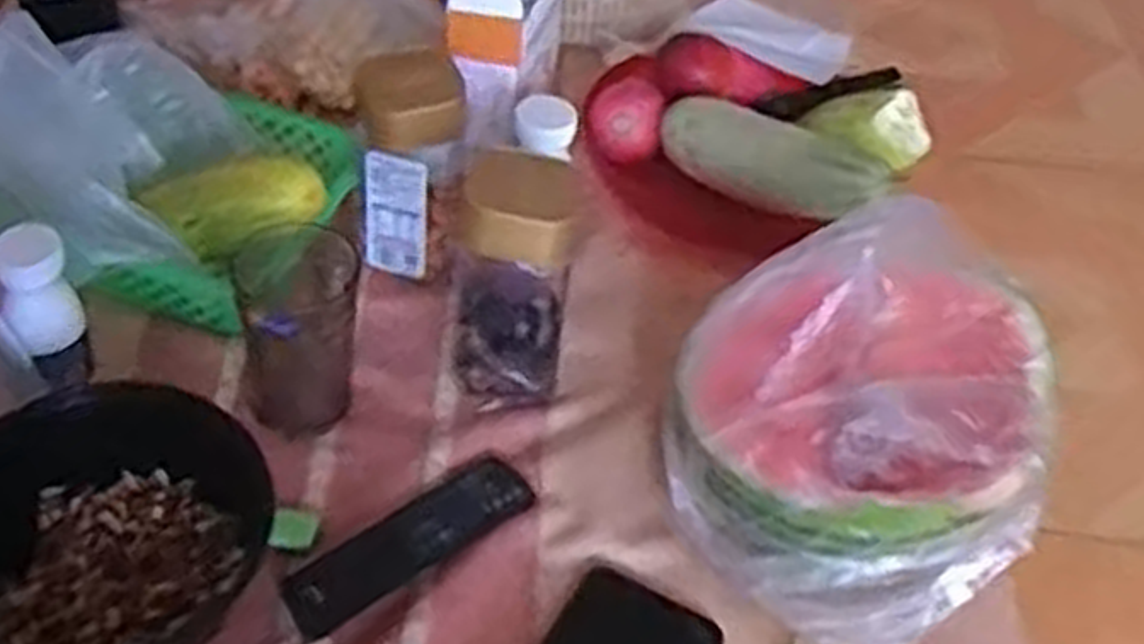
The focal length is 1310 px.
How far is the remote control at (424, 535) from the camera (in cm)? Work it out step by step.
Edges: (290, 618), (518, 470)
Actual span parallel to the image plane ≈ 14.5 cm
Span in the image = √((518 - 290)² + (618 - 470)²) = 272 px
Distance = focal length × actual span / span in the image = 1310 × 14.5 / 272 = 69.8 cm
